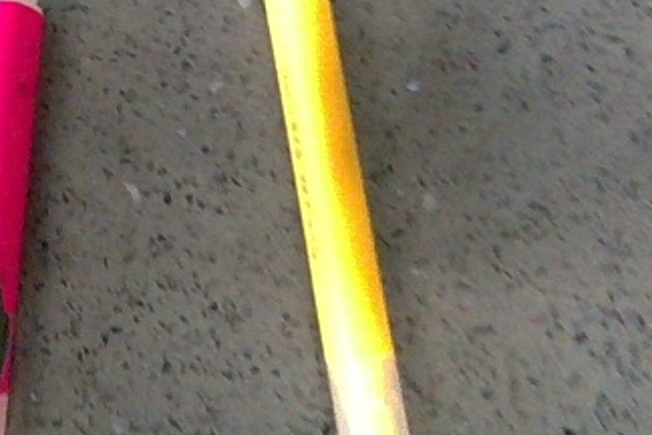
Measured along the approach axis, the fingertips are short of the pink pen by 0.103 meters.
The arm's lateral step to align the jaws with the pink pen is 0.066 meters to the left.
